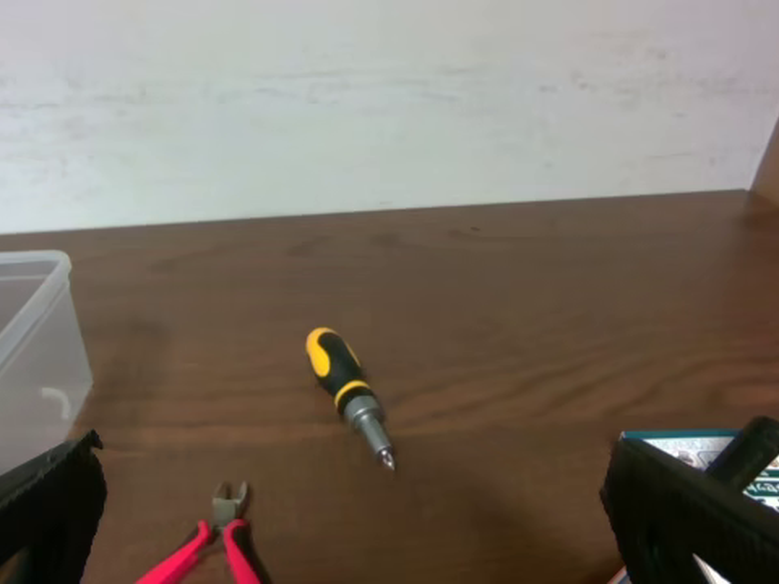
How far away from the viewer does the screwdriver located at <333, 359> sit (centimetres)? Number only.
35.1
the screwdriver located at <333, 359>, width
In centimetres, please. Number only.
2.5
